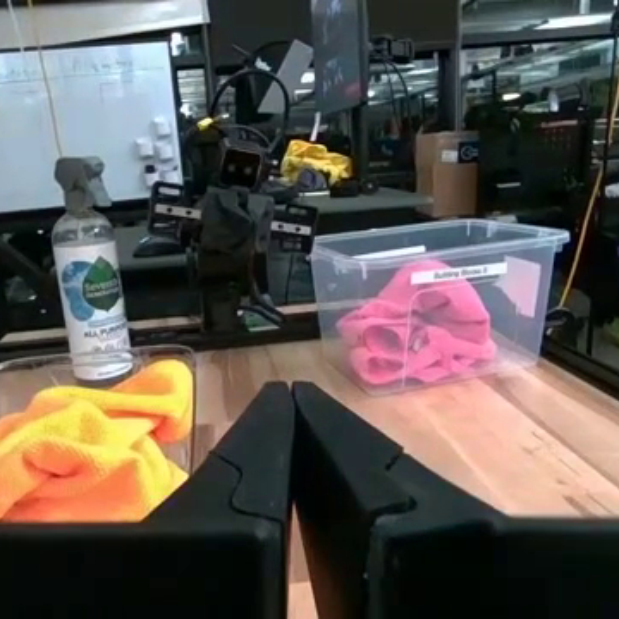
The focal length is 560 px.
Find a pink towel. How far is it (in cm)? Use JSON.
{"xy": [416, 334], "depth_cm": 54.9}
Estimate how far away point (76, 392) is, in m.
0.36
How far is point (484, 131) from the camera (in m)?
2.42
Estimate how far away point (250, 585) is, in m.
0.04
